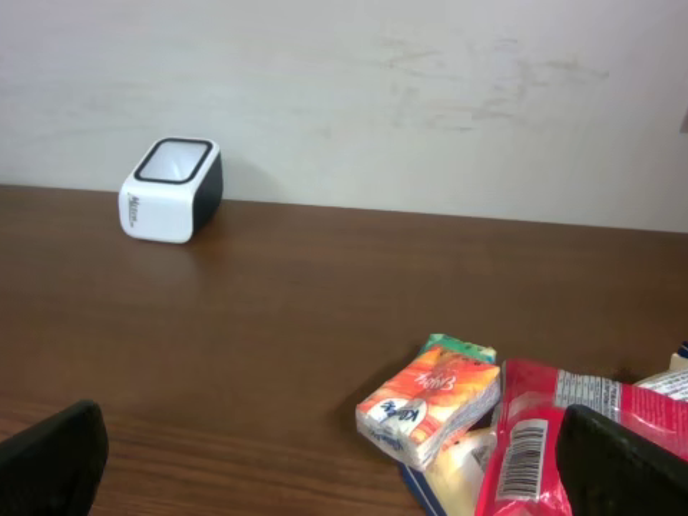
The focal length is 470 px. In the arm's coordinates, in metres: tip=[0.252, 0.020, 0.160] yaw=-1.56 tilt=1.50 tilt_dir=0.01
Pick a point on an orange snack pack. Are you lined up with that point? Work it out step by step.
Orange snack pack: at (435, 400)
Where the gripper would land, going straight down: below the picture
Gap right in the picture ≈ 0.060 m
Gap up in the picture ≈ 0.123 m
Picture right, in the arm's axes = (cos(yaw), sin(yaw)) = (cos(-1.56), sin(-1.56)) = (0.011, -1.000)
Picture up, in the arm's axes = (-sin(yaw), cos(yaw)) = (1.000, 0.011)
Move = gap right · picture right + gap up · picture up = 0.060 · (0.011, -1.000) + 0.123 · (1.000, 0.011) = (0.124, -0.059) m
New position = tip + move = (0.252, 0.020) + (0.124, -0.059) = (0.376, -0.039) m
Length of the move = √(0.124² + (-0.059)²) = 0.137 m
Lined up (within 0.02 m)? 0.137 ≥ 0.02, so no
